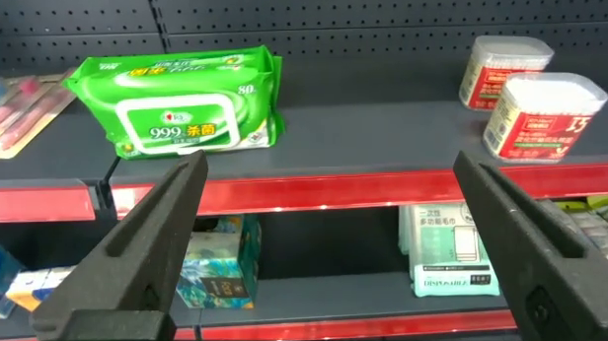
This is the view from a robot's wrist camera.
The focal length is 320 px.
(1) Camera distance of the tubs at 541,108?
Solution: 31.3 centimetres.
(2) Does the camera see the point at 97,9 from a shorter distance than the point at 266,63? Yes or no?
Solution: No.
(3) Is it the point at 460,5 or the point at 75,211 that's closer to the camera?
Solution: The point at 75,211.
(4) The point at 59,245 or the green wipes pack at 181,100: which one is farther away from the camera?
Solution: The point at 59,245.
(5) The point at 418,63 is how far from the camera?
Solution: 55.6 centimetres.
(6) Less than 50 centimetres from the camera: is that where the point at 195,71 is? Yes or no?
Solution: Yes.
